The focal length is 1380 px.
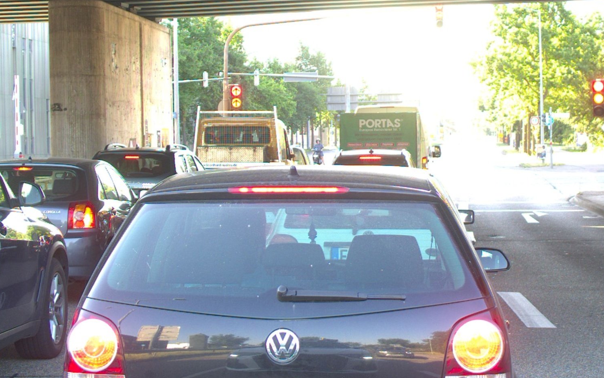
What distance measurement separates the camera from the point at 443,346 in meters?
4.34

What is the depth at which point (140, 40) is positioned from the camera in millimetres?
33069

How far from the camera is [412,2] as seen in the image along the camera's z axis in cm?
3512

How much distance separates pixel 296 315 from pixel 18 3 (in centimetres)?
3044

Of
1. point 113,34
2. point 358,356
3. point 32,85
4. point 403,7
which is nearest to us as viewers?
point 358,356

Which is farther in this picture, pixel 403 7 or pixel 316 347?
pixel 403 7

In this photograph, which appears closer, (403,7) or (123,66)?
(123,66)

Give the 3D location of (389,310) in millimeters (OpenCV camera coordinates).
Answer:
(280, 382, 4396)

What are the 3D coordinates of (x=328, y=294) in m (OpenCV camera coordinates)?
(0.08, 0.33, 4.37)

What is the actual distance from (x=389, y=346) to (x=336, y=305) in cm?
22

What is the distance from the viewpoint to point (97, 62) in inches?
1193

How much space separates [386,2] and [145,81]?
6586 mm

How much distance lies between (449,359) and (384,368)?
22 centimetres

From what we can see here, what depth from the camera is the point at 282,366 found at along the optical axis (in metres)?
4.27

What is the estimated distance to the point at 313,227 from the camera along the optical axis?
464cm

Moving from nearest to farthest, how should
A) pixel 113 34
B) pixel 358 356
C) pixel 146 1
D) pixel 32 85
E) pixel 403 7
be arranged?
pixel 358 356
pixel 113 34
pixel 146 1
pixel 403 7
pixel 32 85

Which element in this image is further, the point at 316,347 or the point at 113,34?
the point at 113,34

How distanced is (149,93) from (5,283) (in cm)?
2585

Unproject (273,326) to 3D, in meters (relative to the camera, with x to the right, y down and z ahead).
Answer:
(-0.09, 0.43, 4.40)

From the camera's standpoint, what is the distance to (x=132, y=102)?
3221 centimetres

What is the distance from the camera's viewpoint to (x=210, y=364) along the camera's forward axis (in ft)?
14.6

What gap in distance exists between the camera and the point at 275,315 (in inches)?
170

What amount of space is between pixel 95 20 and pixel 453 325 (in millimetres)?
26677
